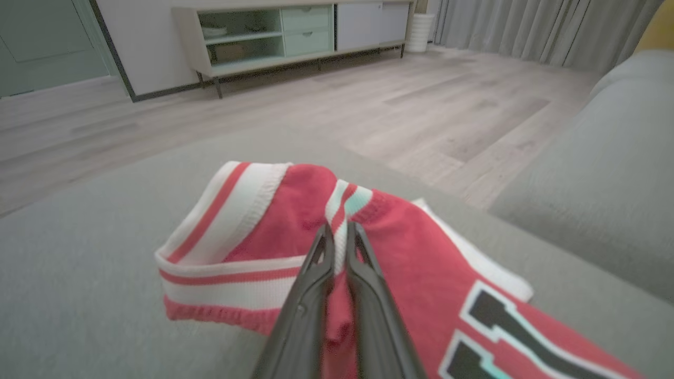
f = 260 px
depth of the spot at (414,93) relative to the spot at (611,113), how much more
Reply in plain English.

I'd say 117 cm.

